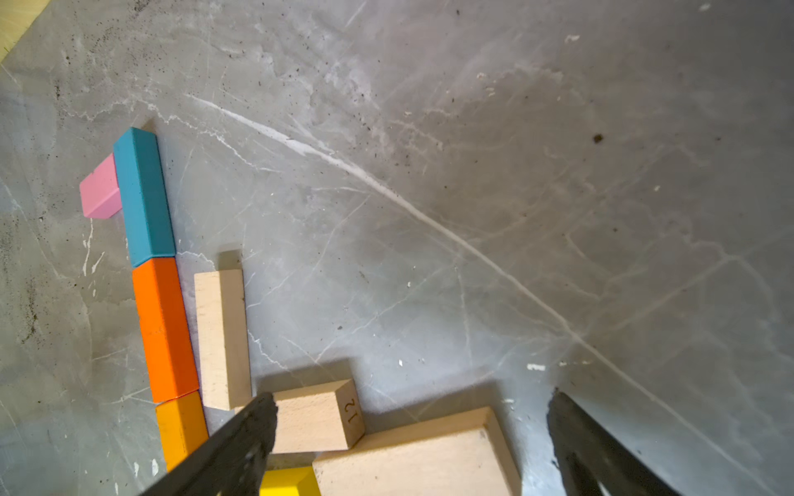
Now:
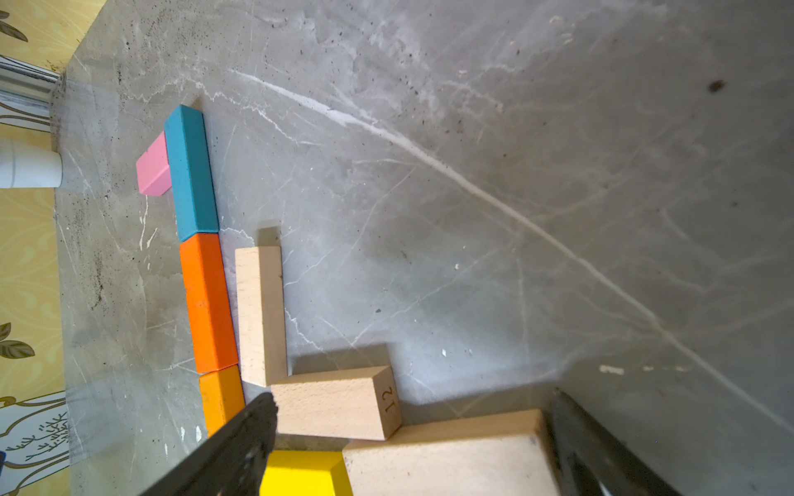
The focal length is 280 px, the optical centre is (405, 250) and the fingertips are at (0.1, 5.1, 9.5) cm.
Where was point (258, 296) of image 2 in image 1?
[220, 320]
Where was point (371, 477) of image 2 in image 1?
[341, 485]
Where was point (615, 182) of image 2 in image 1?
[532, 212]
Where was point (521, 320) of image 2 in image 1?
[464, 329]
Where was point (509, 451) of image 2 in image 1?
[464, 446]
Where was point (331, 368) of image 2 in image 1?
[296, 385]
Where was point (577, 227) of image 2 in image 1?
[505, 248]
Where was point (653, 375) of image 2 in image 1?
[566, 369]
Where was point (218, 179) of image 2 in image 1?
[173, 202]
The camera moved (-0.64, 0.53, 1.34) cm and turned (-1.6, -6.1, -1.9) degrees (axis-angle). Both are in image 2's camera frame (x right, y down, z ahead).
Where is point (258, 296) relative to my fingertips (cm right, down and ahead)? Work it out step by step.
In image 1: (220, 320)
Lens distortion: small
Corrected for the turn = (220, 320) rotated by (1.6, 6.1, 1.9) degrees = (259, 302)
Shift in y = 302 − 296 = 6 px, too small to triangulate
Depth ≈ 16.0 cm
Right of the camera = (x − centre x) × depth ÷ focal length = (258 − 405) × 16.0 ÷ 280 = -8.4 cm
Down from the camera = (y − centre y) × depth ÷ focal length = (296 − 250) × 16.0 ÷ 280 = 2.6 cm
From the fingertips = (right, down, depth) − fingertips = (-8.4, 2.6, 16.0) − (0.1, 5.1, 9.5) = (-8.5, -2.5, 6.5) cm
Would closing now pinch that exact spot? no
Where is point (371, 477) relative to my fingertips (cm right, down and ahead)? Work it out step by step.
In image 1: (341, 485)
Lens distortion: small
Corrected for the turn = (341, 485) rotated by (1.6, 6.1, 1.9) degrees = (366, 466)
Shift in y = 466 − 477 = -11 px
Pixels from centre = 466 − 250 = 216 px
Depth = (focal length × move down − pixels from centre × move ahead) ÷ shift = (280 × 0.53 − 216 × 1.34) ÷ (-11) = (148.4 − 289.44) ÷ (-11) = -141.04 ÷ (-11) = 12.8 cm
Right of the camera ≈ -1.6 cm
Down from the camera ≈ 9.7 cm
From the fingertips = (right, down, depth) − fingertips = (-1.6, 9.7, 12.8) − (0.1, 5.1, 9.5) = (-1.7, 4.6, 3.3) cm
Would closing now pinch that exact spot? no
